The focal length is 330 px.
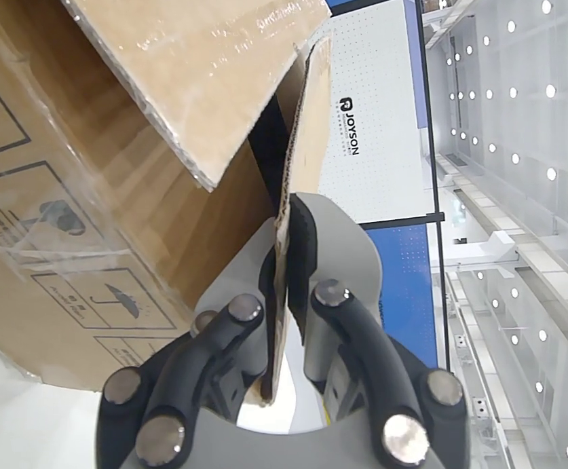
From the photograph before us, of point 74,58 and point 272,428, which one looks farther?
point 272,428

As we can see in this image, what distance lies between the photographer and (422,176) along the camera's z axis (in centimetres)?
225.8

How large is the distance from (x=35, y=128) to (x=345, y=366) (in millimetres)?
90

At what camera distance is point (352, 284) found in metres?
0.089

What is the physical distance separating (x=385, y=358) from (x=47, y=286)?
12.5 centimetres

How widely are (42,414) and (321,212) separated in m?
0.248

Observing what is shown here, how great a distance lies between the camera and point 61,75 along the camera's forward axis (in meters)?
0.074

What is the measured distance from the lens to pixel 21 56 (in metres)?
0.066

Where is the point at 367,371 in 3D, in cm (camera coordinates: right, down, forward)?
(1.6, 2.8, 6.8)

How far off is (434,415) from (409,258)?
8.519 feet

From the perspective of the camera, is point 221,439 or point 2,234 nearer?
point 221,439

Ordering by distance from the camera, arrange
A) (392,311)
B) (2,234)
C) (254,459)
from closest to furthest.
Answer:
(254,459) < (2,234) < (392,311)

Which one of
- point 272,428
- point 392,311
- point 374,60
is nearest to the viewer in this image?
point 272,428

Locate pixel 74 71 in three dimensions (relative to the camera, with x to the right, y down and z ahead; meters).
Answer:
(-0.052, -0.040, 0.077)

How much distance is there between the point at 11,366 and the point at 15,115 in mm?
204

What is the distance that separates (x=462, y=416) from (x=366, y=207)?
2.488 m

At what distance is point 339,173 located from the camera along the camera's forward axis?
2435 millimetres

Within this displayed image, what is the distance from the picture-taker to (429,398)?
2.60 inches

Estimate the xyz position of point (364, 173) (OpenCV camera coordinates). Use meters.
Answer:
(0.577, -0.431, 2.376)

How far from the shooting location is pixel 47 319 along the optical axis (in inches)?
5.84

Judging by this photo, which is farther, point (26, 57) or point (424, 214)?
point (424, 214)

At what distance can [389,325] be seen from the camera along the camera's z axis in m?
2.759

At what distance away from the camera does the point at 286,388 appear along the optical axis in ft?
1.980
